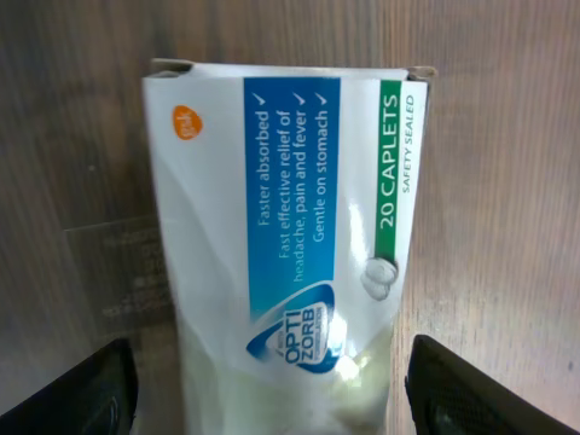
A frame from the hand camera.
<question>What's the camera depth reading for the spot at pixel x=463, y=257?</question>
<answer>Approximately 12.2 cm</answer>
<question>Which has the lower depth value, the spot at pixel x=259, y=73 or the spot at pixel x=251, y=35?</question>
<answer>The spot at pixel x=259, y=73</answer>
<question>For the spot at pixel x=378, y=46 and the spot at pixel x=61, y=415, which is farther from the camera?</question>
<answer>The spot at pixel x=378, y=46</answer>
